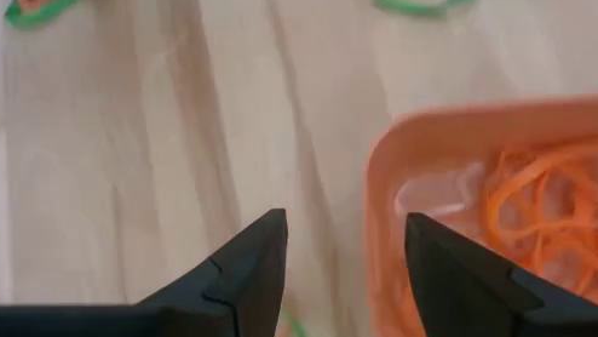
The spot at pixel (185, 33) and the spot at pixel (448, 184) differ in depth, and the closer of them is the spot at pixel (448, 184).
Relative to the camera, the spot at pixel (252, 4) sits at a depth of 9.5 inches.
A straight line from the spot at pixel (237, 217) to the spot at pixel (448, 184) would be 4.4 inches long.
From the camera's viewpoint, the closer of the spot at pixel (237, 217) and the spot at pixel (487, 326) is the spot at pixel (487, 326).
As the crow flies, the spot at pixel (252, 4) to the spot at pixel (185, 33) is 1.8 inches.
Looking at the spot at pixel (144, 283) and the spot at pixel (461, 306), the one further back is the spot at pixel (144, 283).
